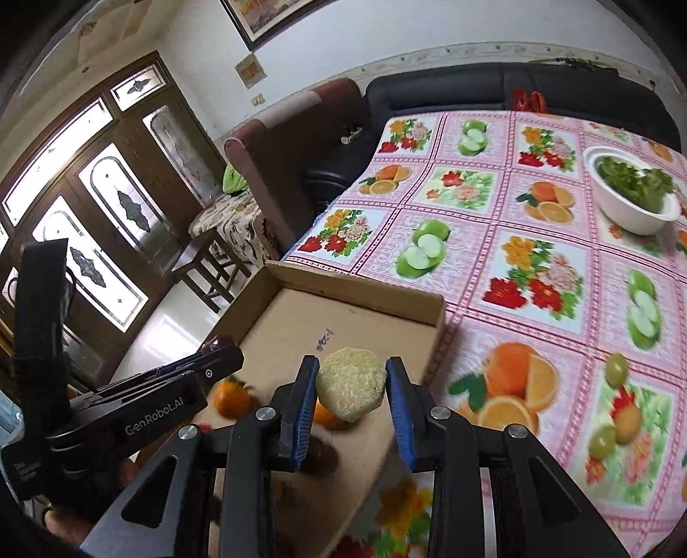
The z-distance from the camera to pixel (528, 115) is 28.7 cm.
The camera sees pixel (209, 417) at a depth of 21.9 cm.
The camera is separated from pixel (294, 237) by 141.6 cm.
The distance from the camera to pixel (284, 190) is 123.9 cm.
Looking at pixel (416, 513) and pixel (432, 253), the camera sits closer to pixel (416, 513).
